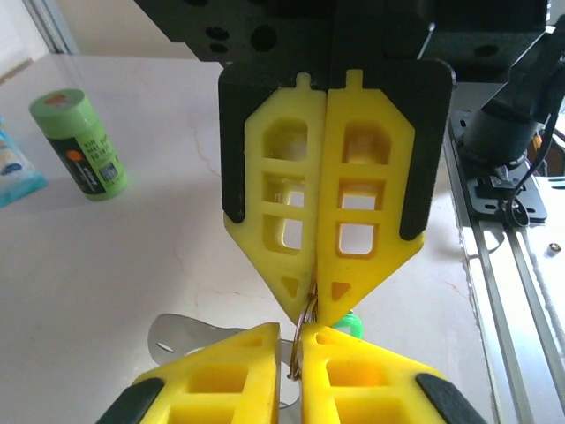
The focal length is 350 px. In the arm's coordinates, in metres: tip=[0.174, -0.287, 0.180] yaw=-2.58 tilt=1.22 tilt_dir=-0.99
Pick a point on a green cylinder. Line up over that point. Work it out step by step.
Green cylinder: pixel (65, 115)
Going straight down, the gripper lands: below the image
Gap right in the image ≈ -0.199 m
Gap up in the image ≈ 0.234 m
Image right, in the arm's axes = (cos(yaw), sin(yaw)) = (cos(-2.58), sin(-2.58)) = (-0.846, -0.533)
Image up, in the arm's axes = (-sin(yaw), cos(yaw)) = (0.533, -0.846)
Move = gap right · image right + gap up · image up = -0.199 · (-0.846, -0.533) + 0.234 · (0.533, -0.846) = (0.293, -0.092) m
New position = tip + move = (0.174, -0.287) + (0.293, -0.092) = (0.467, -0.379) m
Distance to move = √(0.293² + (-0.092)²) = 0.307 m
Lined up before moving (within 0.02 m)? 0.307 ≥ 0.02, so no
